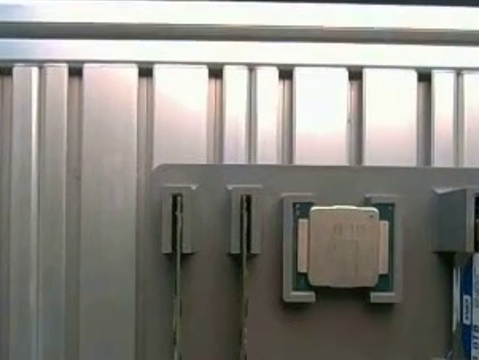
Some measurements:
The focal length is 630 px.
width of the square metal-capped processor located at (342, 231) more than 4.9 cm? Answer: No.
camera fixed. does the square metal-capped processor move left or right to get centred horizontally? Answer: left
